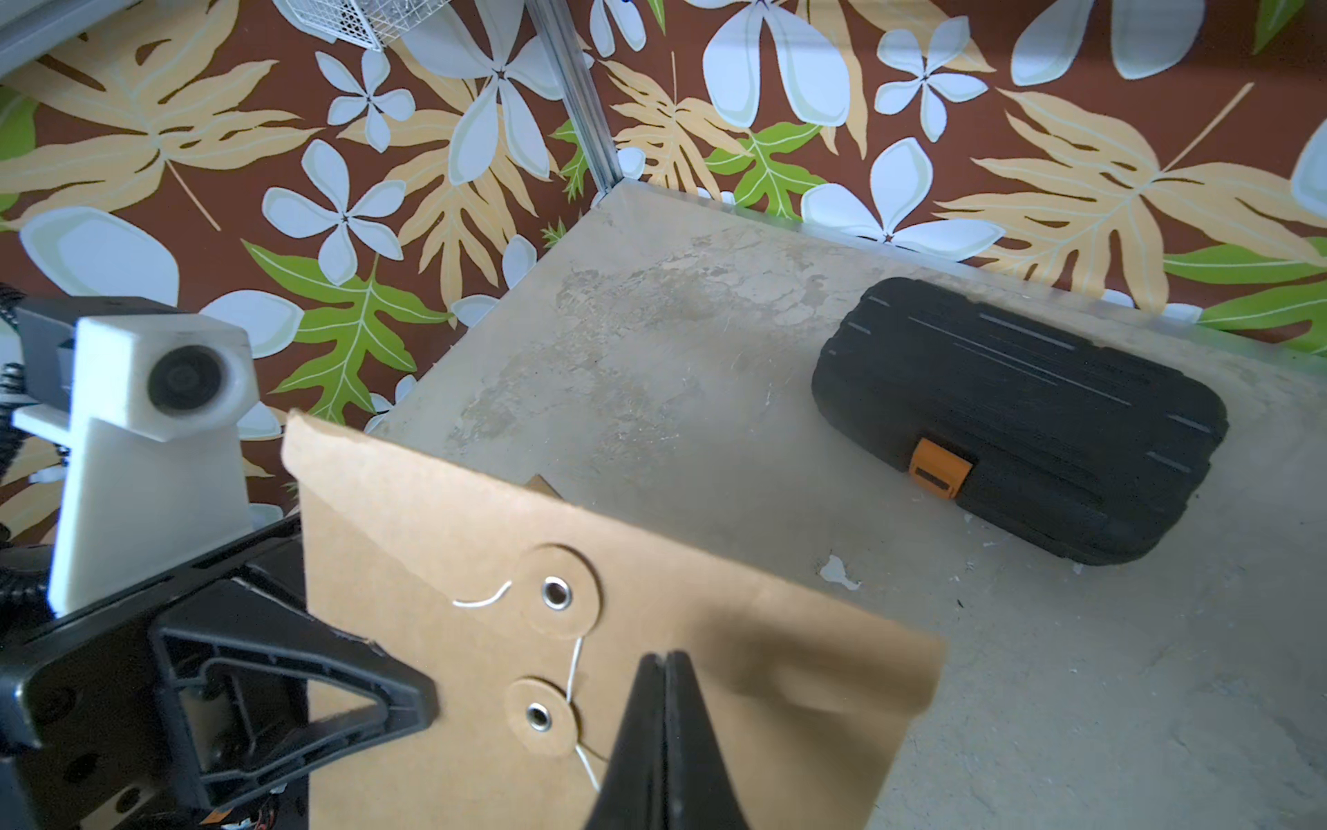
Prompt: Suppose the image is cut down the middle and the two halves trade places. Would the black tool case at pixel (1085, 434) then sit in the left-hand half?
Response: yes

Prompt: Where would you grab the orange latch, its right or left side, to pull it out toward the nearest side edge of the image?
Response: right

